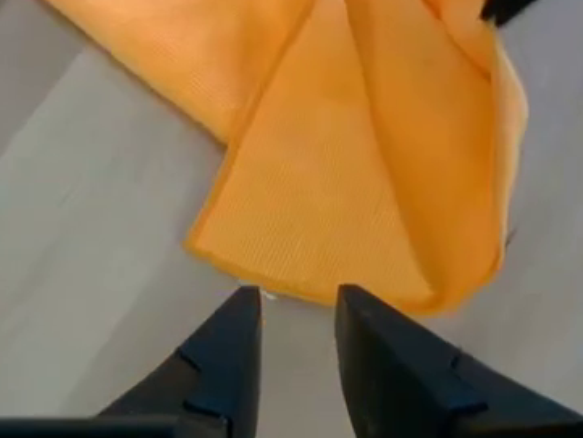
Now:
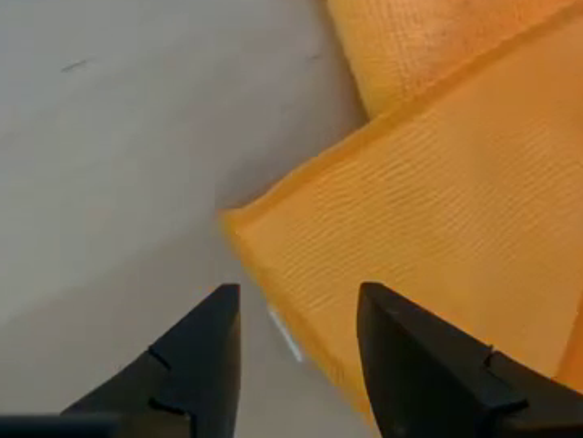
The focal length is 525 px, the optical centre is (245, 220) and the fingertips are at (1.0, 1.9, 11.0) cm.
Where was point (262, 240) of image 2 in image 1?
[208, 239]
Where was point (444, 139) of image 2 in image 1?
[269, 133]
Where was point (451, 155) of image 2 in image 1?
[278, 139]
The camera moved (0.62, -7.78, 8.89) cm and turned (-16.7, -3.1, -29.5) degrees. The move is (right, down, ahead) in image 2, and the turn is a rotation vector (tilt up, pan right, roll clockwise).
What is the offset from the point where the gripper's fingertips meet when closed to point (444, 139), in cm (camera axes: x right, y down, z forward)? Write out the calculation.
Same point in image 1: (269, 133)
Lens distortion: small
Without the rotation = (269, 133) rotated by (16.7, 3.1, 29.5) degrees = (385, 3)
Parallax in y = 3 - 139 = -136 px
Pixels from centre = 3 - 220 = -217 px
Depth = (focal length · move down - pixels from centre · move ahead) / parallax = (525 · (-7.78) - (-217) · 8.89) / (-136) = (-4084.5 - (-1929.13)) / (-136) = -2155.37 / (-136) = 15.8 cm
Right of the camera = (x - centre x) · depth / focal length = (444 - 245) · 15.8 / 525 = 6.0 cm
Down from the camera = (y - centre y) · depth / focal length = (139 - 220) · 15.8 / 525 = -2.4 cm
From the fingertips = (right, down, depth) - fingertips = (6.0, -2.4, 15.8) - (1.0, 1.9, 11.0) = (5.0, -4.3, 4.8) cm
If I closed now, would that point be between the fingertips? no
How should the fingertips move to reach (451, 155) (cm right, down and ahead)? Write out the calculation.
Same point in image 1: (278, 139)
Lens distortion: small
Without the rotation = (278, 139) rotated by (16.7, 3.1, 29.5) degrees = (390, 14)
Parallax in y = 14 - 155 = -141 px
Pixels from centre = 14 - 220 = -206 px
Depth = (focal length · move down - pixels from centre · move ahead) / parallax = (525 · (-7.78) - (-206) · 8.89) / (-141) = (-4084.5 - (-1831.34)) / (-141) = -2253.16 / (-141) = 16.0 cm
Right of the camera = (x - centre x) · depth / focal length = (451 - 245) · 16.0 / 525 = 6.3 cm
Down from the camera = (y - centre y) · depth / focal length = (155 - 220) · 16.0 / 525 = -2.0 cm
From the fingertips = (right, down, depth) - fingertips = (6.3, -2.0, 16.0) - (1.0, 1.9, 11.0) = (5.3, -3.9, 5.0) cm
If I closed now, would that point be between the fingertips? no
